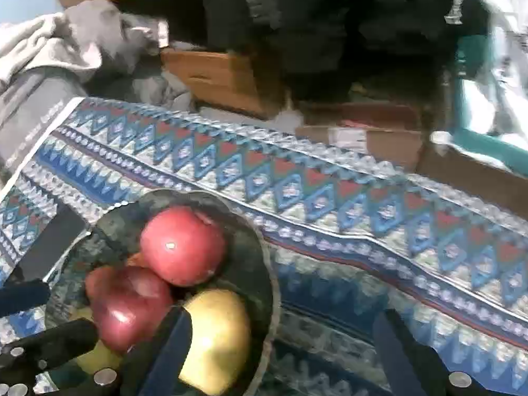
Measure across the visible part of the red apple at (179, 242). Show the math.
Physical span ≈ 7.2 cm
Opposite edges: (151, 219), (215, 272)
Span in the image = √((215 - 151)² + (272 - 219)²) = 83 px
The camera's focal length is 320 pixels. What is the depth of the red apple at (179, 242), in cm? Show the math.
Distance from the camera = focal length · physical span / span in the image = 320 · 7.2 / 83 = 27.8 cm
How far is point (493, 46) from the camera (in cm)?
32.0
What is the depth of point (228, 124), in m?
0.368
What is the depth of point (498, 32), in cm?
29.9
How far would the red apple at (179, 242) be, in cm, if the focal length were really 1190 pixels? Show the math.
Distance from the camera = focal length · physical span / span in the image = 1190 · 7.2 / 83 = 103.2 cm
